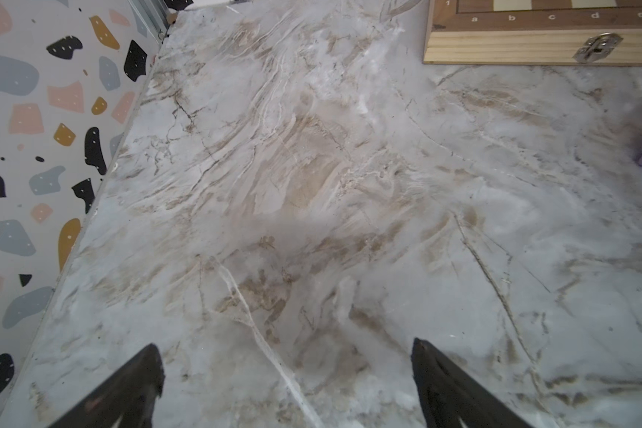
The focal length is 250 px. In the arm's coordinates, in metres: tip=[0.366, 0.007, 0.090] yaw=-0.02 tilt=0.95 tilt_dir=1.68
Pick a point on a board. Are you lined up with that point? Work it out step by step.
Board: pixel (491, 22)
Spot straight below the gripper: (310, 353)
Gap right in the image: about 0.162 m
Gap up in the image: about 0.223 m
Image right, in the arm's axes = (cos(yaw), sin(yaw)) = (cos(-0.02), sin(-0.02)) = (1.000, -0.020)
Image up, in the arm's axes = (-sin(yaw), cos(yaw)) = (0.020, 1.000)
Move = gap right * image right + gap up * image up = 0.162 * (1.000, -0.020) + 0.223 * (0.020, 1.000) = (0.166, 0.220) m
Target = tip + move = (0.366, 0.007) + (0.166, 0.220) = (0.532, 0.227) m
Distance to move = sqrt(0.166^2 + 0.220^2) = 0.276 m
Lined up (within 0.02 m)? 0.276 >= 0.02, so no
